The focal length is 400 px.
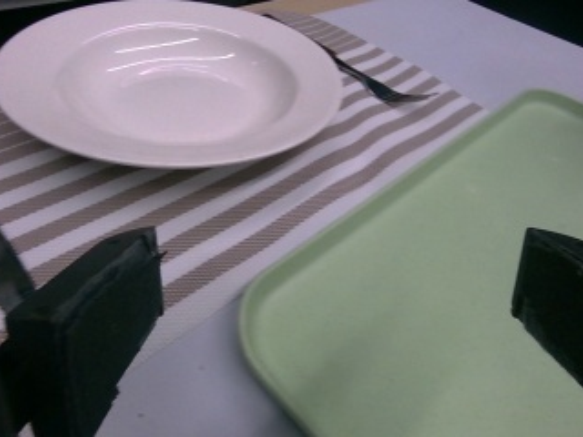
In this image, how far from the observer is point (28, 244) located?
195 millimetres

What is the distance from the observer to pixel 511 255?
0.750 feet

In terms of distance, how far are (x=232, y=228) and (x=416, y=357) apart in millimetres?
114

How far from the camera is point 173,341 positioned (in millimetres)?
173

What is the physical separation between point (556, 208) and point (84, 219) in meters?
0.294

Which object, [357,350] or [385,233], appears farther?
[385,233]

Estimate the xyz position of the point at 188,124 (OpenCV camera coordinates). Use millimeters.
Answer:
(-69, -63, 268)

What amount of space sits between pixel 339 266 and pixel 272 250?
0.120 feet

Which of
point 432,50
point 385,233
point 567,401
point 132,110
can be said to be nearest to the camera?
point 567,401

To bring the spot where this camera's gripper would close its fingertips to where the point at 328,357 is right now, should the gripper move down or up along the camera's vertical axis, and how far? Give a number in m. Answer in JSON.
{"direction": "down", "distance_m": 0.054}

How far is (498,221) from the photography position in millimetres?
247

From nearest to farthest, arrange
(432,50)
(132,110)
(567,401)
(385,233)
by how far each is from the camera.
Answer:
(567,401) → (385,233) → (132,110) → (432,50)

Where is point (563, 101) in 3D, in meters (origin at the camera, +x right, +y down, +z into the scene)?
(0.253, -0.109, 0.357)

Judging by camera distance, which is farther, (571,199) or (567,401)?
(571,199)

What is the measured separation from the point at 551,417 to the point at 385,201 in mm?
133

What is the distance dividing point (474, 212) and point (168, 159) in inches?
7.36

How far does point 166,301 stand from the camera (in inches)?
7.27

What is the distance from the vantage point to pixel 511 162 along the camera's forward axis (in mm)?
290

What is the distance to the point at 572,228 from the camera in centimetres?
25.1

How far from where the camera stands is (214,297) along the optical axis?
0.620 ft

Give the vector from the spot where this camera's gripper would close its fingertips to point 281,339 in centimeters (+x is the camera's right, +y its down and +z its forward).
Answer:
(-1.7, 4.7, 6.4)

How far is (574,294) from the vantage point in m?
0.072

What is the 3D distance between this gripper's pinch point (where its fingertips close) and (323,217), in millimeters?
119

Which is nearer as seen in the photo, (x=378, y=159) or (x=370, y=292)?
(x=370, y=292)

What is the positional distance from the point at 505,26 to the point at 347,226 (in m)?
0.441

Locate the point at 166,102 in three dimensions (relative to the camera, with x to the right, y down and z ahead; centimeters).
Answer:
(-8.8, -8.1, 28.0)

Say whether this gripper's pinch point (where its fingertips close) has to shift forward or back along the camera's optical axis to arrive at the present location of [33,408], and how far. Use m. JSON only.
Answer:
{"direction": "back", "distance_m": 0.052}
